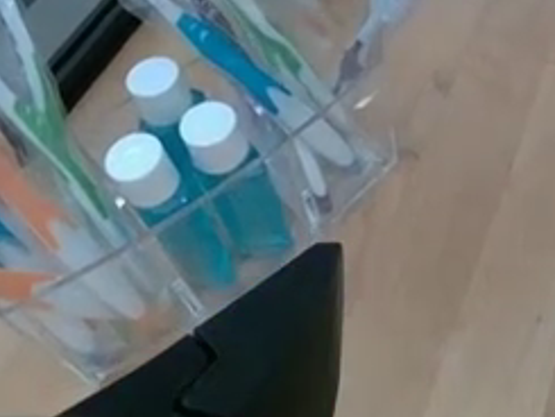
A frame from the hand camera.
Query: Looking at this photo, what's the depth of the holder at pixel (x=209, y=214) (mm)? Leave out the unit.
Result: 309
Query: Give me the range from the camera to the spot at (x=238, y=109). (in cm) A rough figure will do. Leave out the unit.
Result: 30
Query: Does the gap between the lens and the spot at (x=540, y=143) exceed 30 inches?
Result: No.
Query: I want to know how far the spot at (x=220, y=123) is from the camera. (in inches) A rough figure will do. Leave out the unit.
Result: 11
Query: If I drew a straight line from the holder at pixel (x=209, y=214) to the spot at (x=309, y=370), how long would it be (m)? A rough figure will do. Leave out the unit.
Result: 0.23
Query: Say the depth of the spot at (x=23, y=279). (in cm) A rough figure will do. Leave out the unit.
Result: 29
